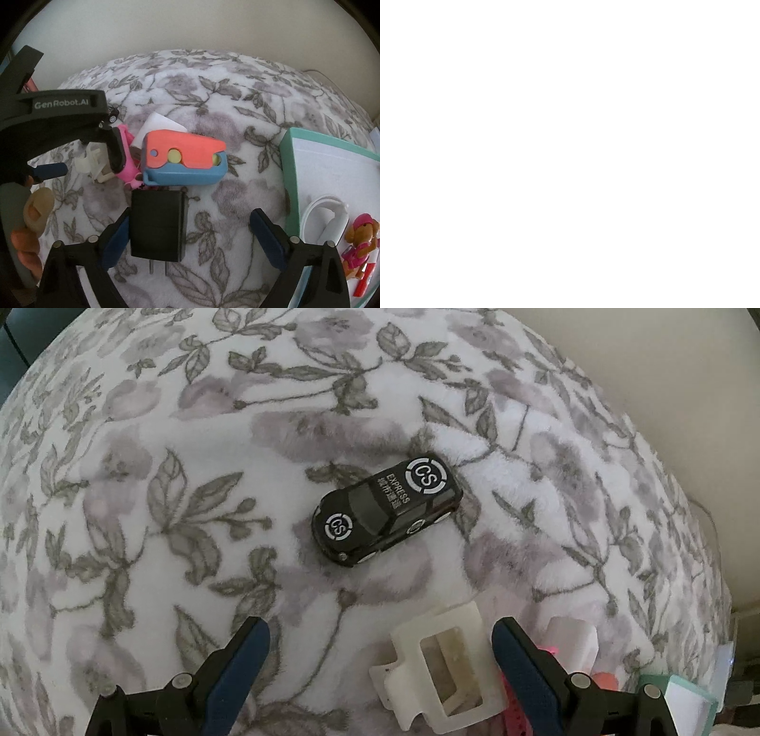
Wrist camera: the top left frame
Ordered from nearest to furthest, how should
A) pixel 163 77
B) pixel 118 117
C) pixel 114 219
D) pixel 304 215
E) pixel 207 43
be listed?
pixel 304 215 → pixel 114 219 → pixel 118 117 → pixel 163 77 → pixel 207 43

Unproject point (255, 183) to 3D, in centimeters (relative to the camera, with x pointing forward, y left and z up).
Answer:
(12.6, -5.8, -1.5)

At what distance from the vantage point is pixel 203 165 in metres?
0.110

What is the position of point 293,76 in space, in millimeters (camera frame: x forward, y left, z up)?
(212, -217, 195)

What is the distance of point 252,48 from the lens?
0.255 meters

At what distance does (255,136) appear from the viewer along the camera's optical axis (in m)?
0.143

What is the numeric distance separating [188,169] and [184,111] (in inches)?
3.29

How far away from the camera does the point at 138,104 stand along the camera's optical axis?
0.619 ft

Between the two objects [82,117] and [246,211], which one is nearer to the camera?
[82,117]

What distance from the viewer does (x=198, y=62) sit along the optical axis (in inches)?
9.55

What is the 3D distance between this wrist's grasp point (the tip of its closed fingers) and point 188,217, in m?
0.013

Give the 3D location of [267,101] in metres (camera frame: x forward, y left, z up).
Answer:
(0.170, -0.105, 0.091)

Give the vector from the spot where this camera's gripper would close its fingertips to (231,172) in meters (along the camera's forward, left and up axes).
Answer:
(0.004, -0.035, 0.031)

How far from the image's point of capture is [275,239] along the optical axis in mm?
67

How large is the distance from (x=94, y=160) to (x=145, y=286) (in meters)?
0.132

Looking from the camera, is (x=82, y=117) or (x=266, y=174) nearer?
(x=82, y=117)

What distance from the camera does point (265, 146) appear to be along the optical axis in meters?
0.142

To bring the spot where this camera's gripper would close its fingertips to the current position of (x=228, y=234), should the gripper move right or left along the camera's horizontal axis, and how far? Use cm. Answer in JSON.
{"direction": "right", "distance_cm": 2.9}

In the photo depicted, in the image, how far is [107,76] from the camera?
0.280 metres

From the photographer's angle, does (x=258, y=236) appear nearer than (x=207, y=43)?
Yes

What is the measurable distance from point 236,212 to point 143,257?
82 millimetres

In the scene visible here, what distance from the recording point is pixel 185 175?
10.1cm

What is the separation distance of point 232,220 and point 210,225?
0.020 meters

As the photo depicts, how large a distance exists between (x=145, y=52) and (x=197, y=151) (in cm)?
42.6

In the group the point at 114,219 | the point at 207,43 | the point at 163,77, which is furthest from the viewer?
the point at 207,43

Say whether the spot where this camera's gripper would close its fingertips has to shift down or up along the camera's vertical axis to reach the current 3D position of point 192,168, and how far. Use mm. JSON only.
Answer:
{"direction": "up", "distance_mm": 35}

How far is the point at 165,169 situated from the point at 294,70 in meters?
0.369
